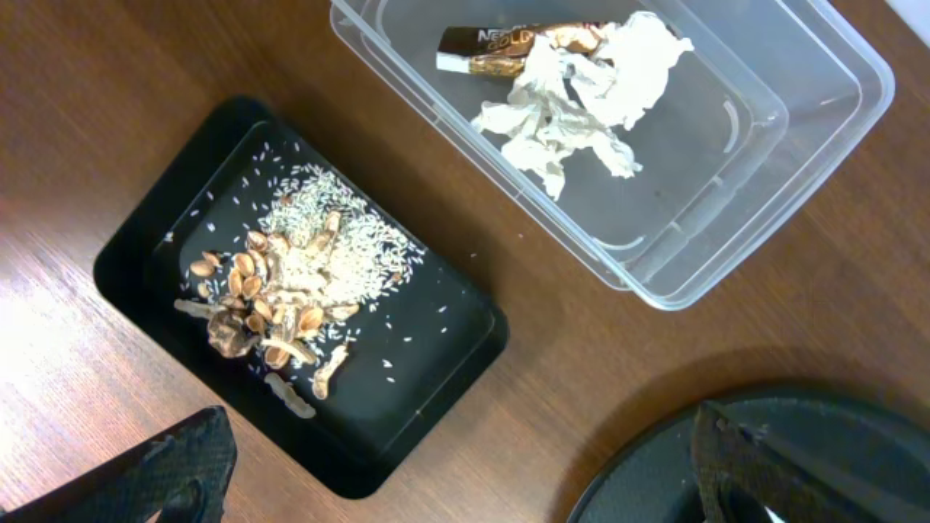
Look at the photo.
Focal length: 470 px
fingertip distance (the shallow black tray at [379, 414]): 12.1 in
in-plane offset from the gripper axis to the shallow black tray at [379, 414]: left: 2.8 in and down: 8.1 in
